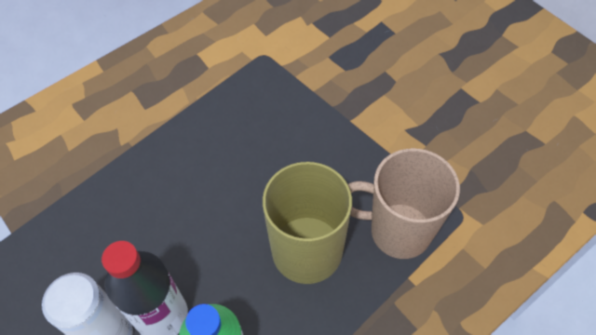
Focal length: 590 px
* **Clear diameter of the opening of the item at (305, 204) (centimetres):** 8.7
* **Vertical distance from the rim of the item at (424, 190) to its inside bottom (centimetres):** 11.5
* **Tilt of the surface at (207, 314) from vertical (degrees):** 90
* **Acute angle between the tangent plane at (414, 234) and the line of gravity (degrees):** 4
